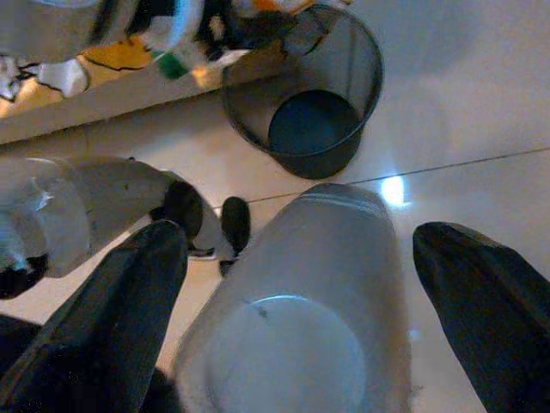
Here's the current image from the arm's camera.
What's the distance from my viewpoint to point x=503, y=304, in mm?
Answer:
about 65 mm
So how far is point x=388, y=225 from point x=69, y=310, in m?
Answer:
about 0.191 m
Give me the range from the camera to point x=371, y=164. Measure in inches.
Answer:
about 26.5 in
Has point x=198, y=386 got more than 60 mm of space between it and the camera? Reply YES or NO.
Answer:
YES
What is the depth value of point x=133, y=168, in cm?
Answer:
about 33.4 cm
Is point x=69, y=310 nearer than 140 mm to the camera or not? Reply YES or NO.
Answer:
YES
